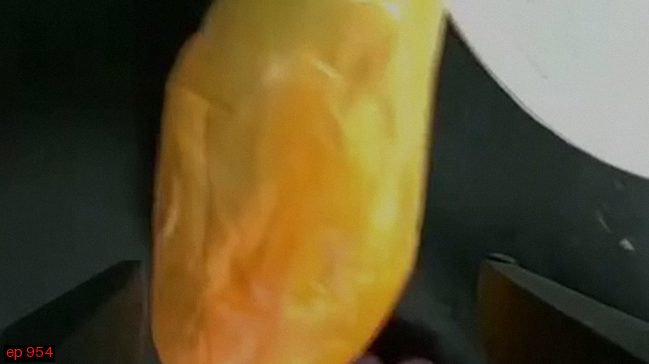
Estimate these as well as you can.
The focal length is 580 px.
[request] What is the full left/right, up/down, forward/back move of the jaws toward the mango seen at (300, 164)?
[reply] left: 0.4 centimetres, up: 2.0 centimetres, forward: 1.6 centimetres
